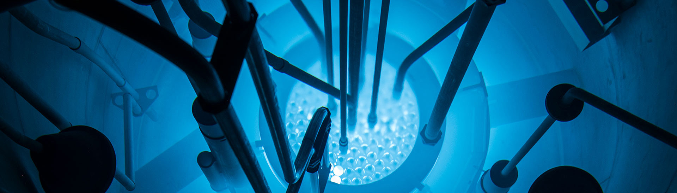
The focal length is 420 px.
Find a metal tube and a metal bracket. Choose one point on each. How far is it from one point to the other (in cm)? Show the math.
Metal tube: at (428, 47), depth ~ 344.1 cm
Metal bracket: at (142, 100), depth ~ 337.9 cm
Offset in the image plane ~ 235.3 cm
Depth offset = 344.1 - 337.9 = 6.2 cm
Straight-line distance = sqrt(offset in the image plane**2 + depth offset**2) = sqrt(235.3**2 + 6.2**2) = 235.4 cm
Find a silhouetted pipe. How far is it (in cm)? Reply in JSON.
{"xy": [78, 49], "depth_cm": 270.6}
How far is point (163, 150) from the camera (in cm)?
340.8
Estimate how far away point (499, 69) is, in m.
3.855
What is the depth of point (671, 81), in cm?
244.0
